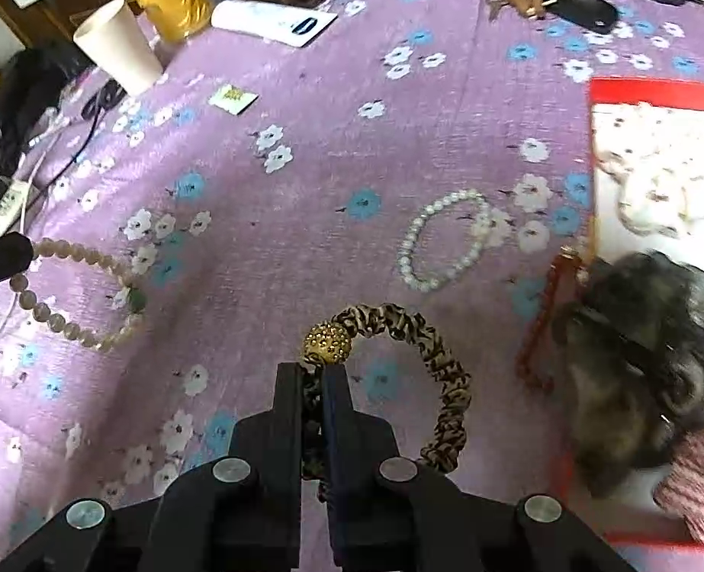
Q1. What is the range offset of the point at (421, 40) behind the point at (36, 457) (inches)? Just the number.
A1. 3.5

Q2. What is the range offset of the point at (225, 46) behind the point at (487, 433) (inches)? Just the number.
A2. 9.8

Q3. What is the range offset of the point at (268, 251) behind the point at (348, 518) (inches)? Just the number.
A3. 9.2

